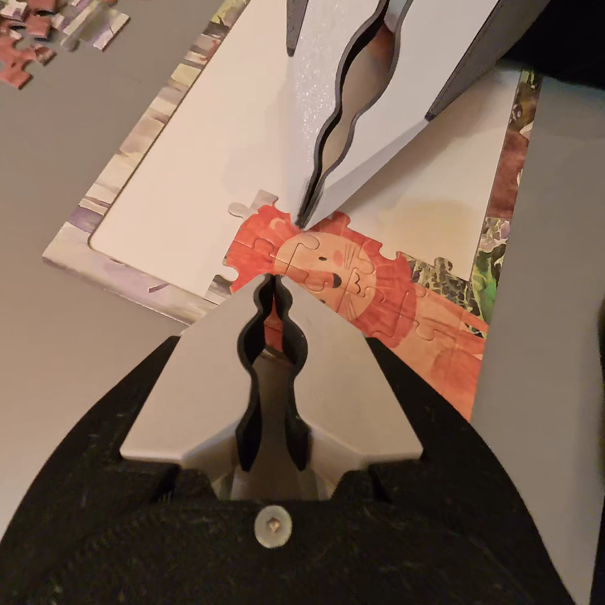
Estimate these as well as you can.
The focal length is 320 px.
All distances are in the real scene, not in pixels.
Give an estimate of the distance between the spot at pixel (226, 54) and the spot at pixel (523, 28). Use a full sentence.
In the real scene, the spot at pixel (226, 54) and the spot at pixel (523, 28) are separated by 157 mm, point to point.

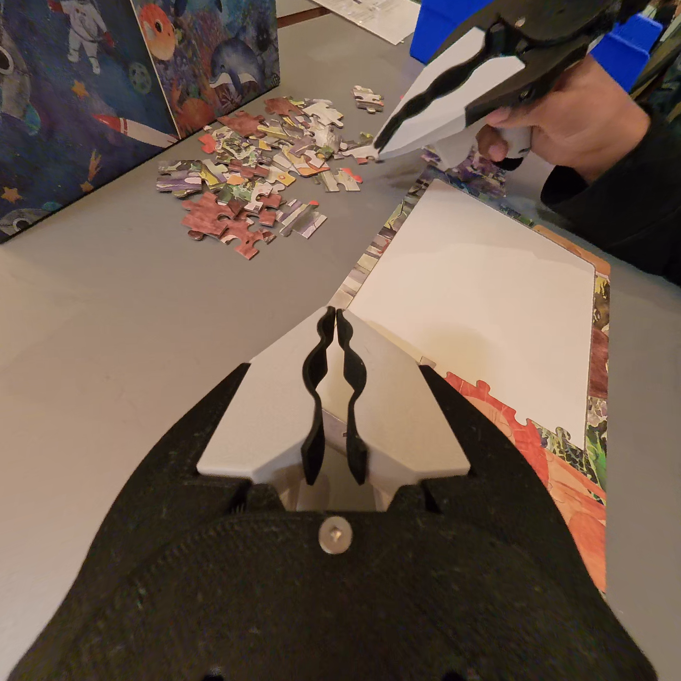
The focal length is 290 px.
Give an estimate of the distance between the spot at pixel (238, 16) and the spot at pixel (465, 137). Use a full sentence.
In the real scene, the spot at pixel (238, 16) and the spot at pixel (465, 137) are separated by 214 mm, point to point.

